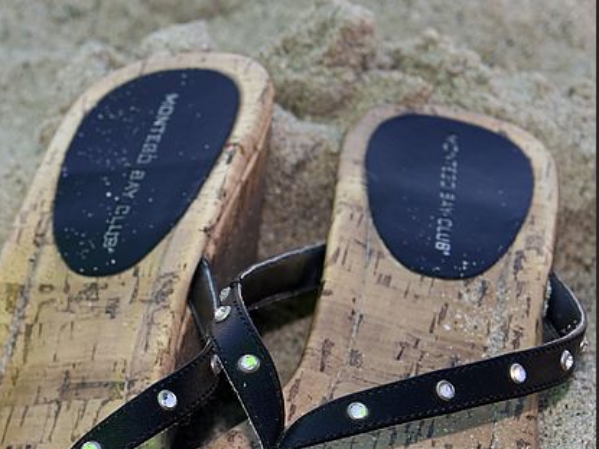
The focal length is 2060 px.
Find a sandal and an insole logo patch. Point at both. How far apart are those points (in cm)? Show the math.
Sandal: at (15, 435), depth ≈ 57.2 cm
Insole logo patch: at (139, 166), depth ≈ 62.2 cm
Gap across the image ≈ 8.9 cm
Depth gap = 62.2 − 57.2 = 5.0 cm
Total distance = √(gap across the image² + depth gap²) = √(8.9² + 5.0²) = 10.2 cm
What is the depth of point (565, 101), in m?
0.674
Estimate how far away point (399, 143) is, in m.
0.639
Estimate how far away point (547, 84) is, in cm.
67.6
